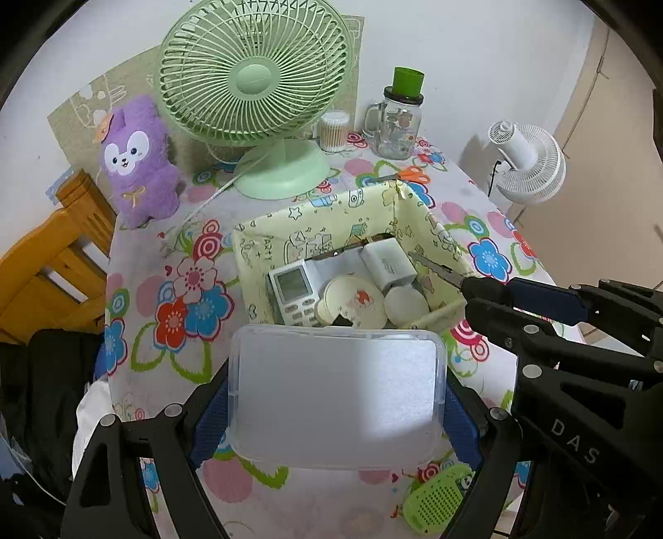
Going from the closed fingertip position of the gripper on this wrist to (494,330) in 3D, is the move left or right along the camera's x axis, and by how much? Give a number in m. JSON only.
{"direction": "right", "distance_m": 0.073}

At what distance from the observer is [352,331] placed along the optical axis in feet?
0.299

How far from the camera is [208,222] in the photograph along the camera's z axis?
0.353 metres

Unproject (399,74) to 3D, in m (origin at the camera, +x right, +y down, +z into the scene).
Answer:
(0.107, -0.351, 0.296)

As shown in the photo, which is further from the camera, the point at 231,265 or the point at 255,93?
the point at 231,265

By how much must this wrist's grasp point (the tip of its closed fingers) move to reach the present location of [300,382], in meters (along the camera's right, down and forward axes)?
(-0.012, -0.001, -0.044)

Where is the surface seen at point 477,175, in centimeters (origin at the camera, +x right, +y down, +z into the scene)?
(57.8, -45.8, 83.2)

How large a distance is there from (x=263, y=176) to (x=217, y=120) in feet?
0.548

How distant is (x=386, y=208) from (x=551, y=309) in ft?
0.703

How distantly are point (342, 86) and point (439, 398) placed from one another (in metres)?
0.319

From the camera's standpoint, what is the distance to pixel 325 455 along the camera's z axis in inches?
3.13

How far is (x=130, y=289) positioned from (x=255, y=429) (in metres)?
0.349

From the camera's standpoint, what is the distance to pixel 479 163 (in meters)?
0.772

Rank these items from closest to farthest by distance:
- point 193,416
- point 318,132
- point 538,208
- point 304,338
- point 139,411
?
point 193,416 → point 304,338 → point 139,411 → point 318,132 → point 538,208

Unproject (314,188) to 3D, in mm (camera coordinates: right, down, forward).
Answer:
(-32, -164, 390)

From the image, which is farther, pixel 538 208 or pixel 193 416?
pixel 538 208

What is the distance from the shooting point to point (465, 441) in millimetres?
66

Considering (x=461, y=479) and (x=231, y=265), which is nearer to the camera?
(x=461, y=479)

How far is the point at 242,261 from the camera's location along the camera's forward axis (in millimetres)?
206

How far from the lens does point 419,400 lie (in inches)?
3.30

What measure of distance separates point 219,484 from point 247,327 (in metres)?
0.232

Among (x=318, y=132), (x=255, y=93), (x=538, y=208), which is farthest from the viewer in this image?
(x=538, y=208)

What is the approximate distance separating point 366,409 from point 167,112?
326 mm

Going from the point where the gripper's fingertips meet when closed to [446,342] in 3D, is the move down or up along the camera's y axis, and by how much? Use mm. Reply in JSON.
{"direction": "down", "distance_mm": 28}

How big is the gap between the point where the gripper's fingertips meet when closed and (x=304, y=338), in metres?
0.045

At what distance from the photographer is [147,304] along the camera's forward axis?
0.283 metres

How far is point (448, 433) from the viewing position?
7.9 cm
